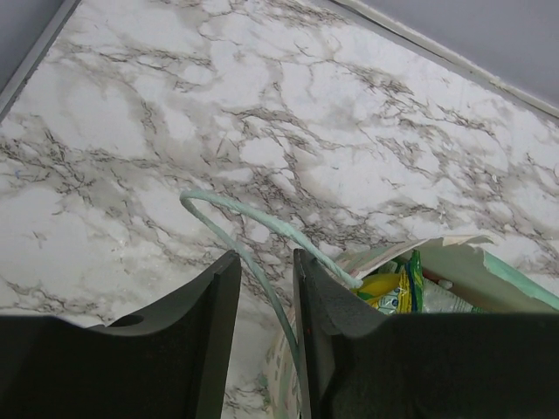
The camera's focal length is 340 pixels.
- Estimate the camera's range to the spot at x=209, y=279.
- 4.1 inches
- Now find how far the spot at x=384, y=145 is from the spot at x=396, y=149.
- 0.7 inches
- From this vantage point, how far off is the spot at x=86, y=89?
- 14.9 inches
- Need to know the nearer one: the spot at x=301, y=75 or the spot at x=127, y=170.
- The spot at x=127, y=170
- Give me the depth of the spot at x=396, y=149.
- 18.2 inches
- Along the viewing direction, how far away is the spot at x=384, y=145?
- 18.0 inches
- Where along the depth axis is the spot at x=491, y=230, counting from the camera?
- 18.5 inches
